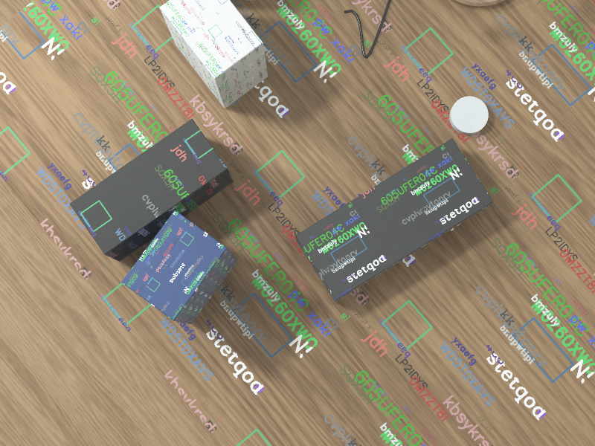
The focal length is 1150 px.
[request] Compare the depth of the surface at <109, 387> and the surface at <509, 115>. Which is farther?
(A) the surface at <509, 115>
(B) the surface at <109, 387>
[reply] B
[request] what depth is the surface at <584, 187> at
(A) 1.31 metres
(B) 0.77 metres
[reply] A
[request] Quick check: how far is the box at pixel <393, 219> from the surface at <447, 143>?
(A) 1.07 metres
(B) 0.10 metres
(C) 0.49 metres
(D) 0.22 metres
[reply] B
[request] Distance, the surface at <234, 64> to the surface at <109, 387>?
(A) 1.37 metres
(B) 0.89 metres
[reply] B
[request] Estimate depth: the box at pixel <393, 219>.
(A) 0.29 metres
(B) 1.25 metres
(C) 0.60 metres
(D) 0.14 metres
[reply] B
[request] Find the distance between the surface at <584, 187> and the surface at <509, 115>.
(A) 0.34 metres
(B) 0.12 metres
(C) 0.20 metres
(D) 0.07 metres
[reply] B
